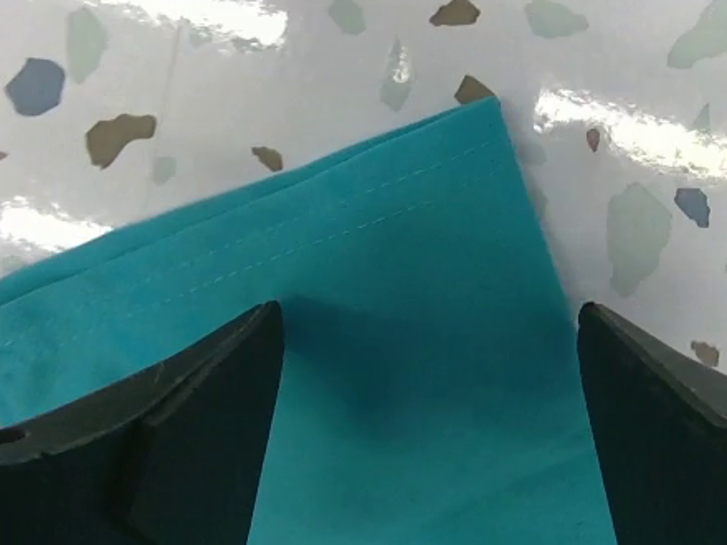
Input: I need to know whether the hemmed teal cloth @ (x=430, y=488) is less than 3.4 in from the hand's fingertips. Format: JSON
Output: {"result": true}
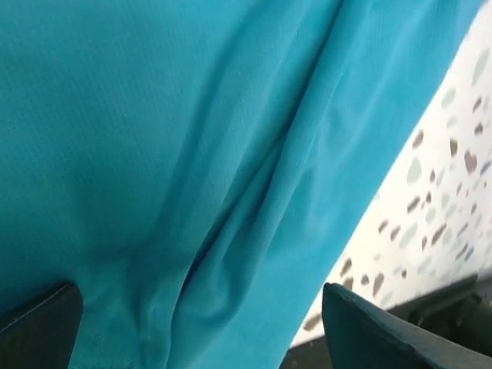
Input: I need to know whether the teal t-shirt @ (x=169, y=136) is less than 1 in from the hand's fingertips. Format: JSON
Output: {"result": false}
